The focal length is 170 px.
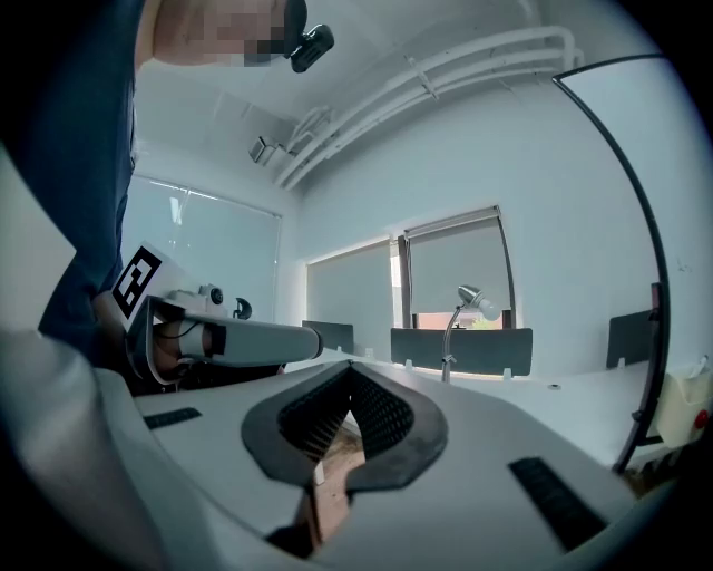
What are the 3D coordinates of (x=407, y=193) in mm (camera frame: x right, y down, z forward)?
(404, -687, 1191)

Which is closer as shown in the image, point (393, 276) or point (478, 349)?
point (478, 349)

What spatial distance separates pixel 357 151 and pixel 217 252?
1897 mm

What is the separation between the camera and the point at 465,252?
1.043m

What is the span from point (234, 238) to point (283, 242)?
0.596 metres

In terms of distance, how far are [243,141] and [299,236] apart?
1.594 m

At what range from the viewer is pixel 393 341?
1062 millimetres

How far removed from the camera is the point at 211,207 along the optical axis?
56.86 inches

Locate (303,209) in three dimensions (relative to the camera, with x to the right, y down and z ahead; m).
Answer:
(-0.713, -1.010, 2.178)

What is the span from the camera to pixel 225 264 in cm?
155.7

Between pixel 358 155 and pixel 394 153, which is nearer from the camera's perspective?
pixel 394 153

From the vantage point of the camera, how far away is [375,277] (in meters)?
1.468

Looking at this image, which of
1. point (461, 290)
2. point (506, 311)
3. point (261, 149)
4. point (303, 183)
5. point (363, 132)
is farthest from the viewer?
point (303, 183)

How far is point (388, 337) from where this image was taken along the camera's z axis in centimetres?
133.6

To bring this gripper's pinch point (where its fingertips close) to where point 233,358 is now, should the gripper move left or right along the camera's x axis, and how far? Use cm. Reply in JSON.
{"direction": "left", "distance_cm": 6.2}

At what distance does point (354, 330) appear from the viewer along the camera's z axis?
61.76 inches

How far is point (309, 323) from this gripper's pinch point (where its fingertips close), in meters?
1.732

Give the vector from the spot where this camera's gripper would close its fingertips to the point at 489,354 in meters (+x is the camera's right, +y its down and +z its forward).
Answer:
(0.679, 0.308, 0.568)

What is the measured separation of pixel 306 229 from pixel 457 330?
195.0cm

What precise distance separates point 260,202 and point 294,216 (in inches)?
19.32

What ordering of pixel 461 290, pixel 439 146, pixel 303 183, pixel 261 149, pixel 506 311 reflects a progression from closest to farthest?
pixel 461 290, pixel 506 311, pixel 439 146, pixel 261 149, pixel 303 183

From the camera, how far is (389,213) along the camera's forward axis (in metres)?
1.278

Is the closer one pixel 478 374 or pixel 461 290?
pixel 461 290

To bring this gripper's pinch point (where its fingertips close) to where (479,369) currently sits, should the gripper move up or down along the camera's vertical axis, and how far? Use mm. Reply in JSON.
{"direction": "down", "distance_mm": 399}

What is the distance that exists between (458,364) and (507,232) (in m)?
0.843

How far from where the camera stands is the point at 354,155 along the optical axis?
164.2cm

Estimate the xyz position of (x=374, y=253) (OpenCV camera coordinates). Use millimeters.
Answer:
(178, -256, 1503)
